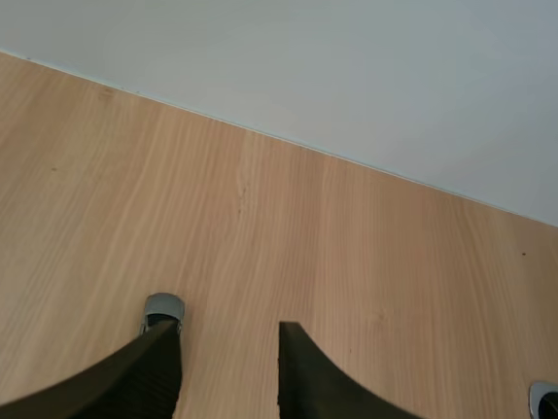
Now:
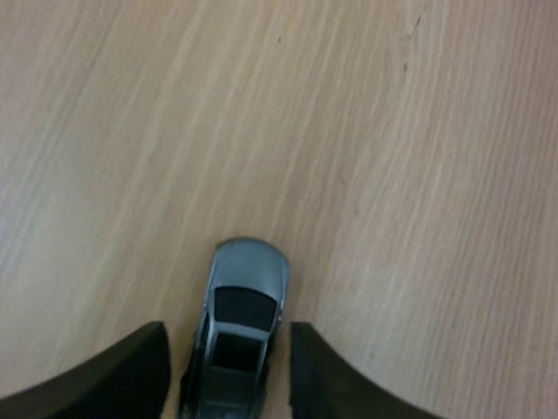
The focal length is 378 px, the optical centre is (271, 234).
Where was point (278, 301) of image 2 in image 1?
[179, 319]
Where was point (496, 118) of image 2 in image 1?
[286, 231]
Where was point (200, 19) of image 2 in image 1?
[136, 194]
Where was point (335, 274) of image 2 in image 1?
[210, 310]
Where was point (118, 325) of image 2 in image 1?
[93, 344]
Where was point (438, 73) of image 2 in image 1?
[256, 213]
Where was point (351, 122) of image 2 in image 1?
[214, 237]
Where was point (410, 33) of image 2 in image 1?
[241, 196]
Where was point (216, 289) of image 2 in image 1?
[148, 314]
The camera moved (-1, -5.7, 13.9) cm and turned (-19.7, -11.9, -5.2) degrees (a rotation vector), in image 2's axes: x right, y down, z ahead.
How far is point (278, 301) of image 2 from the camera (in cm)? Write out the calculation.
Match in image 1: (179, 319)
Lens distortion: small
Corrected for the turn = (179, 319) rotated by (19.7, 11.9, 5.2) degrees = (259, 182)
Disparity in y = 182 - 301 = -119 px
Pixels from centre = 182 - 234 = -52 px
Depth = (focal length * move down - pixels from centre * move ahead) / disparity = (378 * (-5.7) - (-52) * 13.9) / (-119) = (-2154.6 - (-722.8)) / (-119) = -1431.8 / (-119) = 12.0 cm
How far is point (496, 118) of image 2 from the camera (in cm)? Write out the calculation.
Match in image 1: (286, 231)
Lens distortion: small
Corrected for the turn = (286, 231) rotated by (19.7, 11.9, 5.2) degrees = (377, 98)
Disparity in x = 377 - 496 = -119 px
Pixels from centre = 377 - 271 = 106 px
Depth = (focal length * move right - pixels from centre * move ahead) / disparity = (378 * (-1) - 106 * 13.9) / (-119) = (-378 - 1473.4) / (-119) = -1851.4 / (-119) = 15.6 cm
